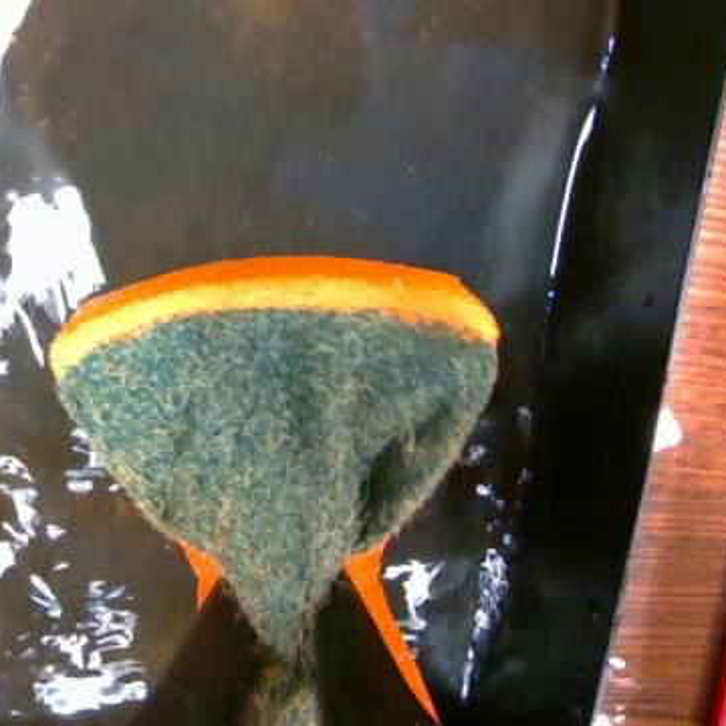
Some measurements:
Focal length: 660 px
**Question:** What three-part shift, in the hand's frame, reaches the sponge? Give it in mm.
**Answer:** 1 to the left, 33 up and 5 forward

